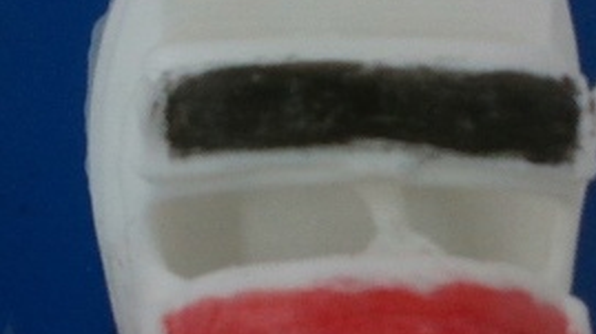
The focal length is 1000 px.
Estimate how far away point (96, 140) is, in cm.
11.4
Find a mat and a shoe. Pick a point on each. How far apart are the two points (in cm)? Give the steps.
Mat: pixel (16, 21), depth ≈ 12.5 cm
Shoe: pixel (346, 235), depth ≈ 10.6 cm
Difference across the image ≈ 4.7 cm
Depth difference = 12.5 - 10.6 = 1.9 cm
Distance = sqrt(difference across the image^2 + depth difference^2) = sqrt(4.7^2 + 1.9^2) = 5.1 cm
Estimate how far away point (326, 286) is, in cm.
9.9
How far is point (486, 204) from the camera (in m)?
0.11
